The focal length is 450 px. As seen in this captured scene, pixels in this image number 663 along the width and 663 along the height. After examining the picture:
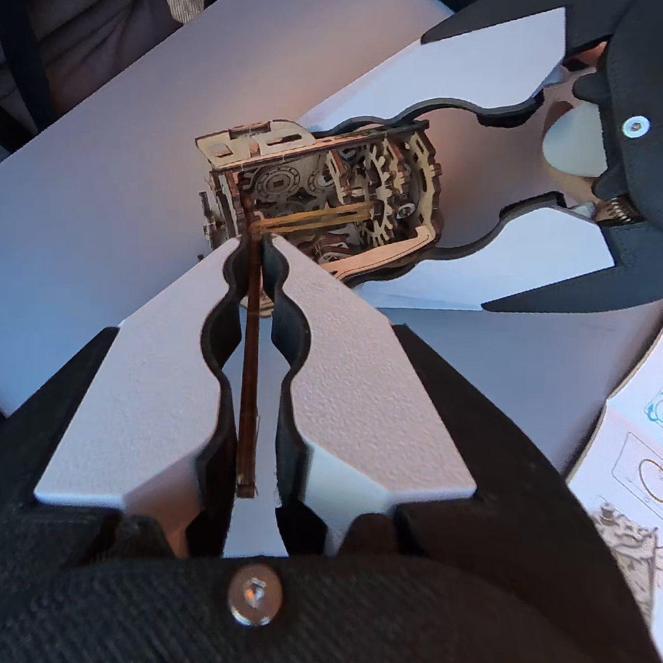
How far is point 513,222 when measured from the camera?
0.517 feet

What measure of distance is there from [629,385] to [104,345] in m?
0.251

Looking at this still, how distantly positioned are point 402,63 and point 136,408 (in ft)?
0.461

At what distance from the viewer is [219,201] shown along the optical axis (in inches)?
6.11

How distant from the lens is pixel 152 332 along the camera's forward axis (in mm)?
90

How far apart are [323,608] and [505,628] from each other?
0.019m

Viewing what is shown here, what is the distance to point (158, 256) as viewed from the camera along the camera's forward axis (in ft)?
0.689

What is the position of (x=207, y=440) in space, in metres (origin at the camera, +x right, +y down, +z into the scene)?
(-0.020, 0.017, 0.072)

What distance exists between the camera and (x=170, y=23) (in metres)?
0.293

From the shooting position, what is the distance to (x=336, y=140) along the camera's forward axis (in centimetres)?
16.2

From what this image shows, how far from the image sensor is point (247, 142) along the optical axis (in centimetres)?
15.1

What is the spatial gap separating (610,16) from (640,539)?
214mm

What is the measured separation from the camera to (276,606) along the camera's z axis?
0.054 meters

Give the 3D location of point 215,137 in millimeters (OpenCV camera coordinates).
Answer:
(-41, -67, 145)

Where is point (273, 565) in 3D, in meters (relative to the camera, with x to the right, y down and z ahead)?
(-0.008, 0.027, 0.056)

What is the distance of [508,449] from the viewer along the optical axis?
0.078 metres
